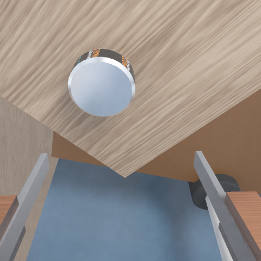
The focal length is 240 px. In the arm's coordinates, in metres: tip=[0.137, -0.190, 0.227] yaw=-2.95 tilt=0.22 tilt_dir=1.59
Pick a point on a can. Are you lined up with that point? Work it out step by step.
Can: at (102, 83)
Going straight down, the gripper lands at: (126, 51)
Offset right in the picture: about -0.028 m
Offset up in the picture: about -0.026 m
Picture right, in the arm's axes = (cos(yaw), sin(yaw)) = (cos(-2.95), sin(-2.95)) = (-0.982, -0.190)
Picture up, in the arm's axes = (-sin(yaw), cos(yaw)) = (0.190, -0.982)
Move = offset right * picture right + offset up * picture up = -0.028 * (-0.982, -0.190) + (-0.026) * (0.190, -0.982) = (0.023, 0.031) m
New position = tip + move = (0.137, -0.190) + (0.023, 0.031) = (0.160, -0.159) m
Distance to move = sqrt(0.023^2 + 0.031^2) = 0.039 m
Lined up (within 0.02 m)? 0.039 >= 0.02, so no
